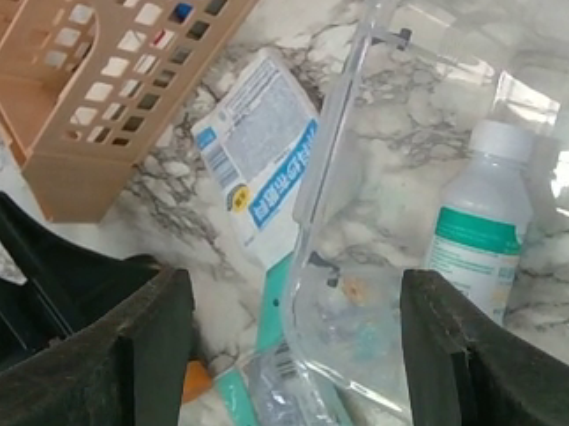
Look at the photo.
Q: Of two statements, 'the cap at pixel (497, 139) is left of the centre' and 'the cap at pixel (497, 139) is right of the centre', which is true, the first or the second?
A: The second.
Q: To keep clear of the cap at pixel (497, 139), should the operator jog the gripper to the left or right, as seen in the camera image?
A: Left.
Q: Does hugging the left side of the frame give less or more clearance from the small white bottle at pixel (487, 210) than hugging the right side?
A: More.
